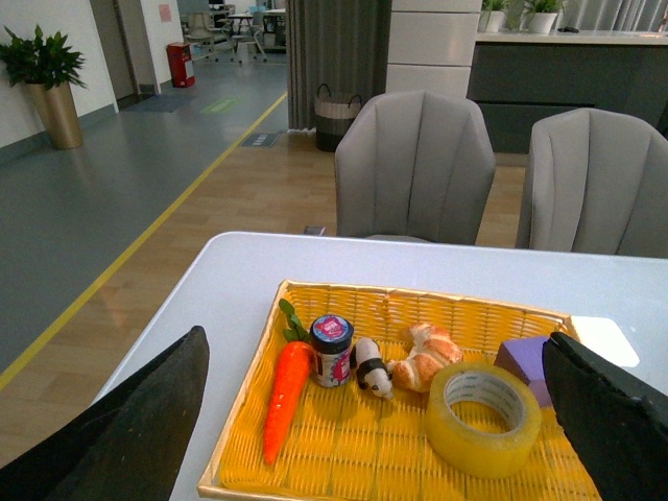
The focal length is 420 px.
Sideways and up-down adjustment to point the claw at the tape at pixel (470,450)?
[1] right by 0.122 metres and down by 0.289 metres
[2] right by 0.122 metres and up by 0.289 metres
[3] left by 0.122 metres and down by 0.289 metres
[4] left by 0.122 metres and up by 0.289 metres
[1] right by 0.122 metres and down by 0.289 metres
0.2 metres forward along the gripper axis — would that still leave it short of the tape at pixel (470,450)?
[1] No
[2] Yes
[1] No
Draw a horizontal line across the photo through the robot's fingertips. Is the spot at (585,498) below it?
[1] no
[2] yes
[2] yes
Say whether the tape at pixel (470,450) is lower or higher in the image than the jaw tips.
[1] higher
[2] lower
[2] lower
